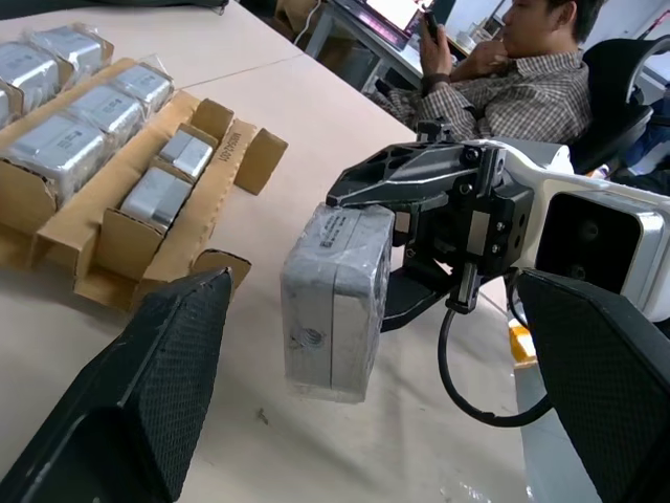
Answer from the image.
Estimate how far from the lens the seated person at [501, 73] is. 96 centimeters from the camera.
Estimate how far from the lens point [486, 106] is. 91 centimeters from the camera.
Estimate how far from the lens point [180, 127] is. 26 centimeters from the camera.
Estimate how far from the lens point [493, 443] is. 27 centimeters from the camera.
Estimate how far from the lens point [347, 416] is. 23 centimeters from the camera.
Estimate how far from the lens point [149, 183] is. 20 centimeters from the camera.
